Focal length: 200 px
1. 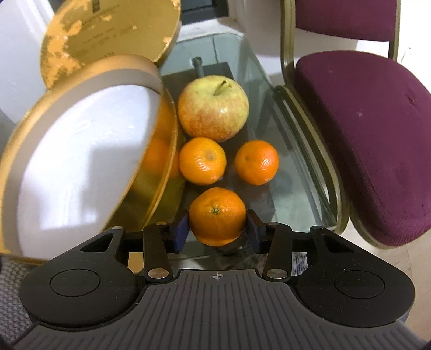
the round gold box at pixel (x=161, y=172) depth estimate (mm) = 165
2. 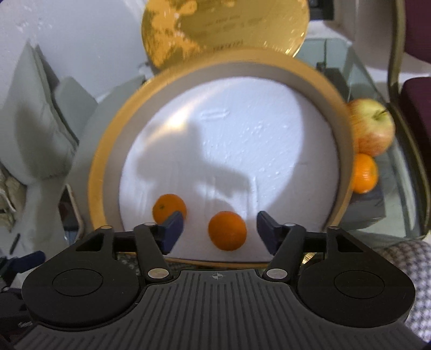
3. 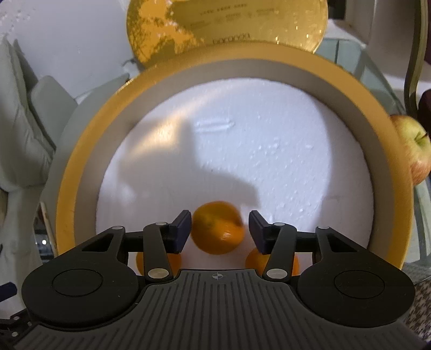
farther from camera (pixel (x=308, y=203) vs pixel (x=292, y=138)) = pixel (x=292, y=138)
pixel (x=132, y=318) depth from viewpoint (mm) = 38
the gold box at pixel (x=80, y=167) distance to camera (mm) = 228
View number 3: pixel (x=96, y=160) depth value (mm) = 254
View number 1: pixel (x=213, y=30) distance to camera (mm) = 441
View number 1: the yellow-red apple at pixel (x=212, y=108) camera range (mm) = 190
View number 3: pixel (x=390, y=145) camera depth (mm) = 128
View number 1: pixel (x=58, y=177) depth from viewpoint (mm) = 237
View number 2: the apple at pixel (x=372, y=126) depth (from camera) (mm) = 183
